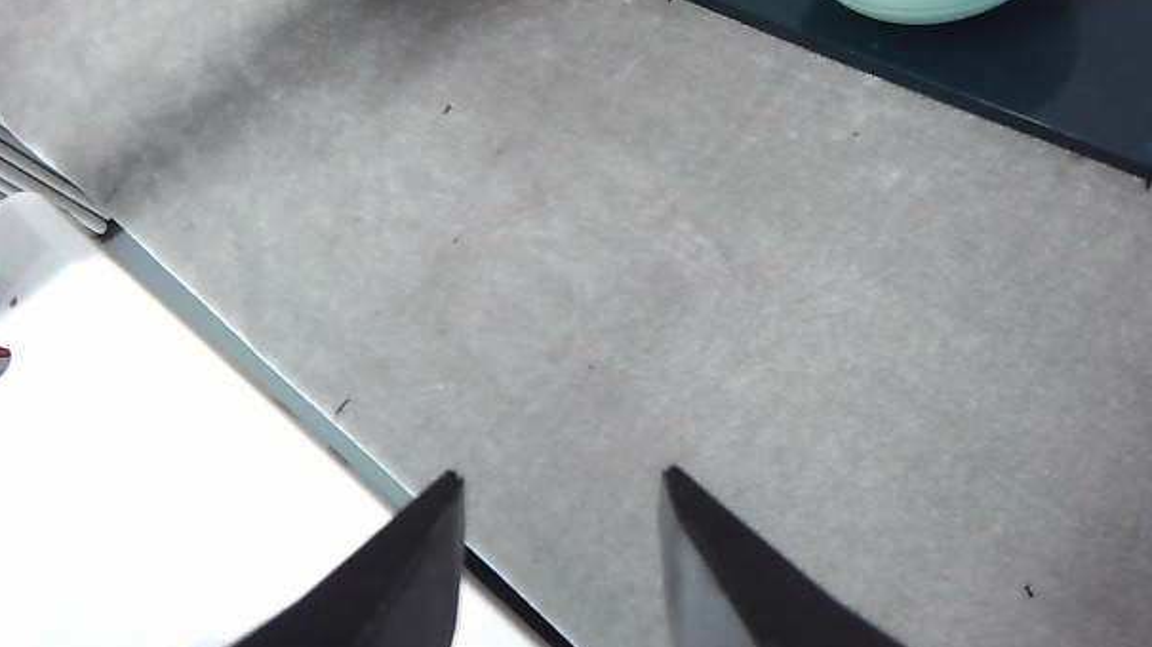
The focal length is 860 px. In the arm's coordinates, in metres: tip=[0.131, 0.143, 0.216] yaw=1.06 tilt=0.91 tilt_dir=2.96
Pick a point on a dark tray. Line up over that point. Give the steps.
Dark tray: pixel (1052, 65)
Going straight down, the gripper lands at: (784, 638)
Gap right in the image ~ 0.125 m
Gap up in the image ~ 0.200 m
Image right, in the arm's axes = (cos(yaw), sin(yaw)) = (cos(1.06), sin(1.06)) = (0.489, 0.872)
Image up, in the arm's axes = (-sin(yaw), cos(yaw)) = (-0.872, 0.489)
Move = gap right * image right + gap up * image up = 0.125 * (0.489, 0.872) + 0.200 * (-0.872, 0.489) = (-0.113, 0.207) m
New position = tip + move = (0.131, 0.143) + (-0.113, 0.207) = (0.018, 0.350) m
Length of the move = sqrt((-0.113)**2 + 0.207**2) = 0.236 m
Already lined up (within 0.02 m)? 0.236 >= 0.02, so no
